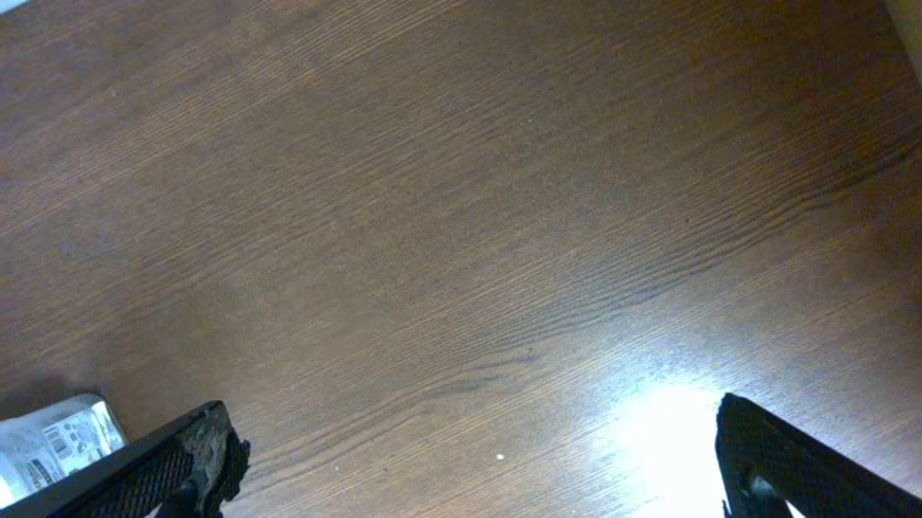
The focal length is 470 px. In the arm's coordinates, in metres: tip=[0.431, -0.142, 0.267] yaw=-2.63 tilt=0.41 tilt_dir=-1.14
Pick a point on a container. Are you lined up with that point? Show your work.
Container: pixel (55, 439)
Spot straight below the gripper: (445, 294)
Gap right in the image ≈ -0.255 m
Gap up in the image ≈ -0.092 m
Image right, in the arm's axes = (cos(yaw), sin(yaw)) = (cos(-2.63), sin(-2.63)) = (-0.872, -0.490)
Image up, in the arm's axes = (-sin(yaw), cos(yaw)) = (0.490, -0.872)
Move = gap right × image right + gap up × image up = -0.255 × (-0.872, -0.490) + (-0.092) × (0.490, -0.872) = (0.177, 0.205) m
Goal = tip + move = (0.431, -0.142) + (0.177, 0.205) = (0.608, 0.063) m
Distance to move = √(0.177² + 0.205²) = 0.271 m
Lined up (within 0.02 m)? 0.271 ≥ 0.02, so no
